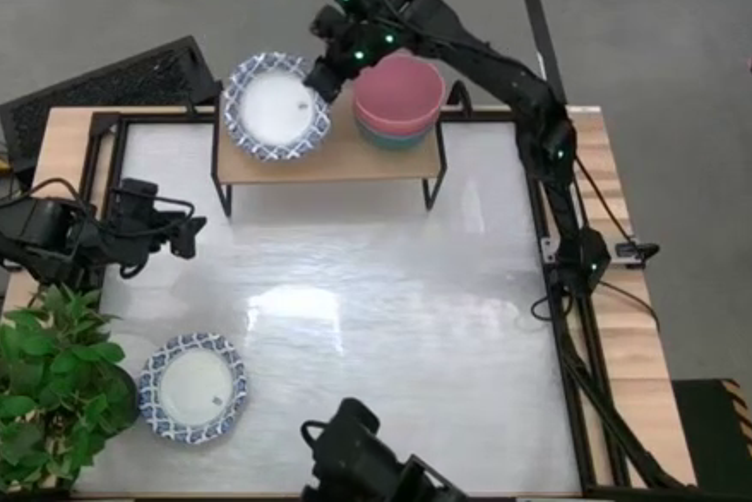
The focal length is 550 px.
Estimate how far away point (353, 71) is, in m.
0.869
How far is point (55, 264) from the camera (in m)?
0.892
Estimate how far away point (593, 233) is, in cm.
89.9
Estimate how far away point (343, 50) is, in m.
0.851
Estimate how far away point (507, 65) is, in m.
0.733
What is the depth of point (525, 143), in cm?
75.4
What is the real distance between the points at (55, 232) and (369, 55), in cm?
50.8
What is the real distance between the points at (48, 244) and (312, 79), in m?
0.431
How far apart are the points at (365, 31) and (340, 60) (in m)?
0.063
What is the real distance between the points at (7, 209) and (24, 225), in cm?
3.6
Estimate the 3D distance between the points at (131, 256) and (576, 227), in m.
0.668
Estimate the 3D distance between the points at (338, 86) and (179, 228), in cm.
32.0
